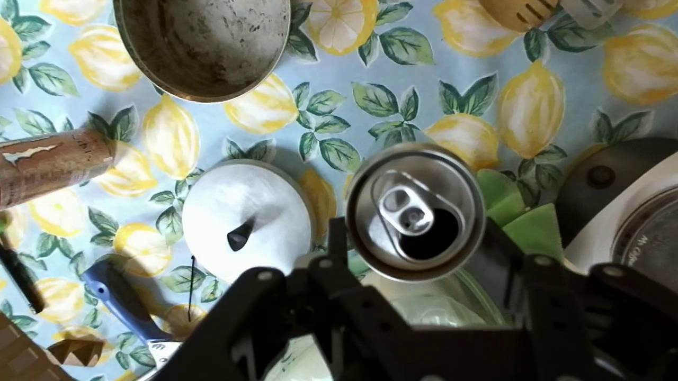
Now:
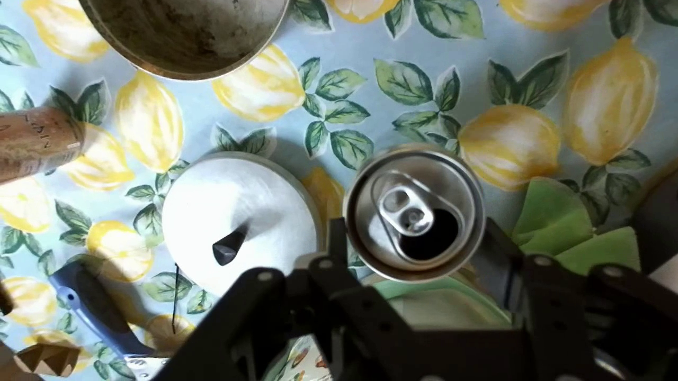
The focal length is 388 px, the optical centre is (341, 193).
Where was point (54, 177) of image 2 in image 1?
[87, 187]
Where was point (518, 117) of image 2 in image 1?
[464, 123]
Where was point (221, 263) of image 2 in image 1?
[234, 249]
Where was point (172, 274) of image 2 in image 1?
[189, 267]
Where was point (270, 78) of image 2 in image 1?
[270, 99]
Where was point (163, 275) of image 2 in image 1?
[180, 269]
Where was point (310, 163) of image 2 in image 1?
[304, 166]
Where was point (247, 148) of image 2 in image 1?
[252, 156]
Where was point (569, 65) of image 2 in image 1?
[498, 82]
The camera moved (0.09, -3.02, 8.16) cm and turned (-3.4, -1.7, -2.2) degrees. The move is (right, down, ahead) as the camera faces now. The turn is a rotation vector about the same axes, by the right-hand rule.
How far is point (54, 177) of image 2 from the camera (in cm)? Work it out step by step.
Match in image 1: (87, 187)
Lens distortion: small
Without the rotation = (87, 187) rotated by (3.4, 1.7, 2.2) degrees = (103, 155)
Shift in x = 103 - 54 = 49 px
Pixels from centre = 103 - 341 = -238 px
Depth = (focal length × move right - pixels from centre × move ahead) / shift = (388 × 0.09 - (-238) × 8.16) / 49 = (34.92 - (-1942.08)) / 49 = 1977 / 49 = 40.3 cm
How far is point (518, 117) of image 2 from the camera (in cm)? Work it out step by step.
Match in image 1: (464, 123)
Lens distortion: small
Without the rotation = (464, 123) rotated by (3.4, 1.7, 2.2) degrees = (482, 103)
Shift in x = 482 - 518 = -36 px
Pixels from centre = 482 - 341 = 141 px
Depth = (focal length × move right - pixels from centre × move ahead) / shift = (388 × 0.09 - 141 × 8.16) / (-36) = (34.92 - 1150.56) / (-36) = -1115.64 / (-36) = 31.0 cm
